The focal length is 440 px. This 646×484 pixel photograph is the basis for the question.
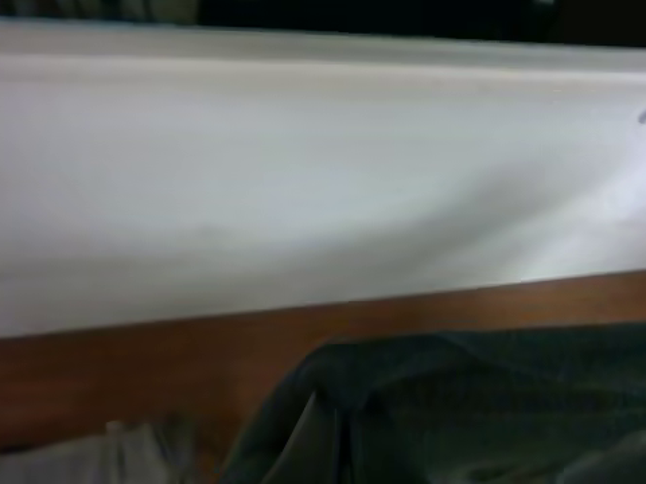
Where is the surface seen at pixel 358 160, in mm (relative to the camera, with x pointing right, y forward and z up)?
(39, 466, 87)

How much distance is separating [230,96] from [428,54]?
176 mm

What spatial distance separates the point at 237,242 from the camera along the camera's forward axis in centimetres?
52.6

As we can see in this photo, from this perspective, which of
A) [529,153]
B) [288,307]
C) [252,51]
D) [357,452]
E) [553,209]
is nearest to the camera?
[357,452]

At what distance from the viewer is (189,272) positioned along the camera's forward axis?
54.9cm

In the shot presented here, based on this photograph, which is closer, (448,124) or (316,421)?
(316,421)

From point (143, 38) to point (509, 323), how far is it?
0.633m

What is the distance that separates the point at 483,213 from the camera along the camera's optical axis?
0.564m

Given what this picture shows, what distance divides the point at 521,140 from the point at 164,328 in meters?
0.532

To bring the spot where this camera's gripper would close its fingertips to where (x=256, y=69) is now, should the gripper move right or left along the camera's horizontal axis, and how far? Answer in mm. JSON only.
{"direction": "left", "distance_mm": 59}

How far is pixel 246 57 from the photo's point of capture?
35.0cm

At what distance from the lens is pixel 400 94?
0.407m

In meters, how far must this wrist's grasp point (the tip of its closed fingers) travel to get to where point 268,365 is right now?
0.538

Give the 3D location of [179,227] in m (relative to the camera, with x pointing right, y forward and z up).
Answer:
(-0.158, 0.494, 0.016)

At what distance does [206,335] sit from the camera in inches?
25.00

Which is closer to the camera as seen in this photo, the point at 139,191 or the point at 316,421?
the point at 316,421

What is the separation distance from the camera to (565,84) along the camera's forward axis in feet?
1.399

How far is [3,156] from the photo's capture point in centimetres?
39.5

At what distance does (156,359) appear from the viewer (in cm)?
60.3

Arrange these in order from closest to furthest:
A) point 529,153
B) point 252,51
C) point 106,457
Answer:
point 252,51, point 106,457, point 529,153

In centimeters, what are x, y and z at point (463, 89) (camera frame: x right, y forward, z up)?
(13.7, 41.5, 14.8)

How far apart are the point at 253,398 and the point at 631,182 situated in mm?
587

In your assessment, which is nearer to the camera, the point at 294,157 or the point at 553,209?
the point at 294,157

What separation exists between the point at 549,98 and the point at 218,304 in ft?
1.565

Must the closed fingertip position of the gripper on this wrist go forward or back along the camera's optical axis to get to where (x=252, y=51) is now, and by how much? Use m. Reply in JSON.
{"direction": "forward", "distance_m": 0.247}

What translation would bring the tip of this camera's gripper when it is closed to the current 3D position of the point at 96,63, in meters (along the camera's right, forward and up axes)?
(-0.174, 0.241, 0.167)

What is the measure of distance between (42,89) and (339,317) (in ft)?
1.538
